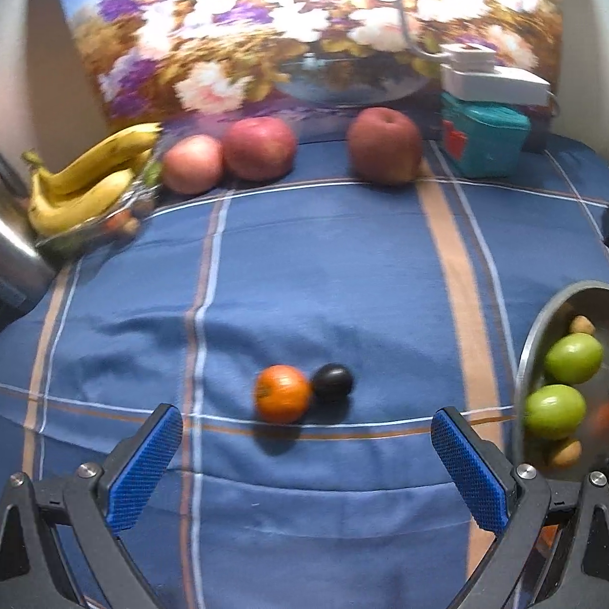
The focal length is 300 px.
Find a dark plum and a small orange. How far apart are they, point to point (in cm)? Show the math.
Dark plum: at (333, 382), depth ~ 18.2 cm
Small orange: at (281, 393), depth ~ 17.7 cm
Offset in the image plane ~ 3.2 cm
Depth offset = 18.2 - 17.7 = 0.5 cm
Total distance = sqrt(offset in the image plane**2 + depth offset**2) = sqrt(3.2**2 + 0.5**2) = 3.2 cm
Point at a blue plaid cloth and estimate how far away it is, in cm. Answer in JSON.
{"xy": [324, 267], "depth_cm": 23.9}
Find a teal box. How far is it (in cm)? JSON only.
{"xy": [485, 137], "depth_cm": 21.7}
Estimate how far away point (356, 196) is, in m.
0.27
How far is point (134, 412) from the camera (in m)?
0.21
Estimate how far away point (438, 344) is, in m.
0.20
